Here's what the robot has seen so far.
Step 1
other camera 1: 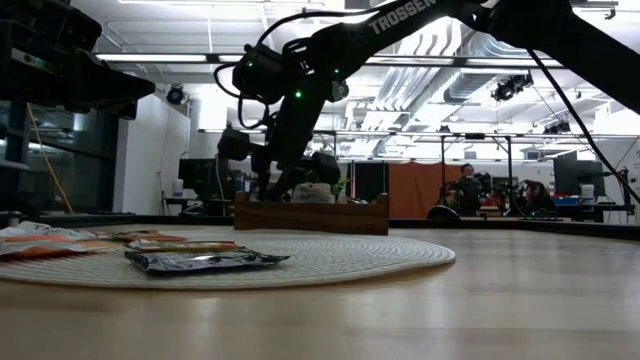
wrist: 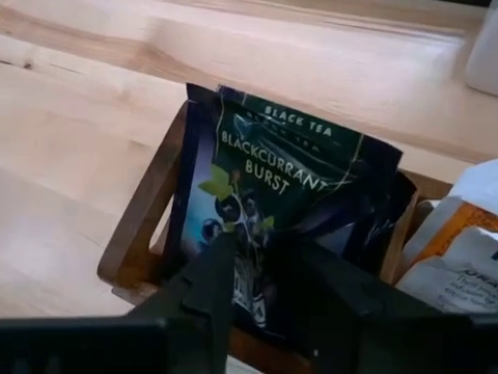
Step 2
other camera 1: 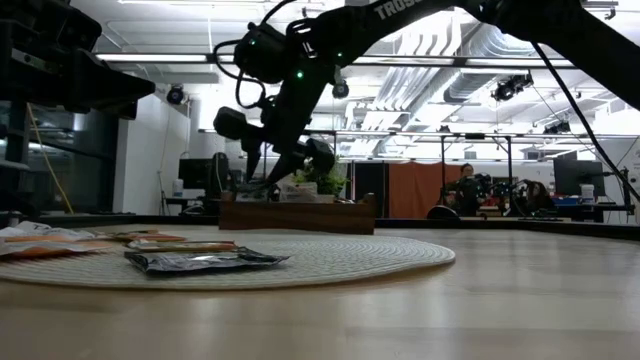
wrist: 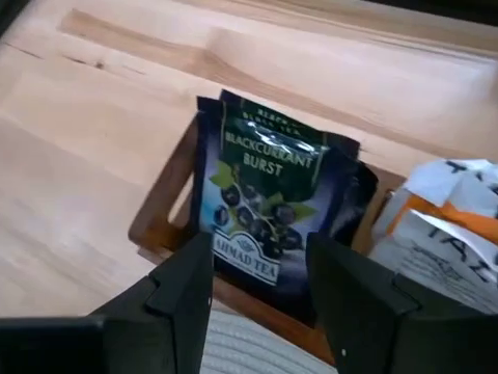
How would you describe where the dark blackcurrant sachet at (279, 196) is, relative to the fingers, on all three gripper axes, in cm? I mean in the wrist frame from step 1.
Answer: Right: 0.3 cm, then up: 2.0 cm, then back: 0.8 cm.
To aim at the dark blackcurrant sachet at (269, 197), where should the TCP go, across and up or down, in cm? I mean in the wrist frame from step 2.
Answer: Right: 0.4 cm, then up: 0.8 cm.
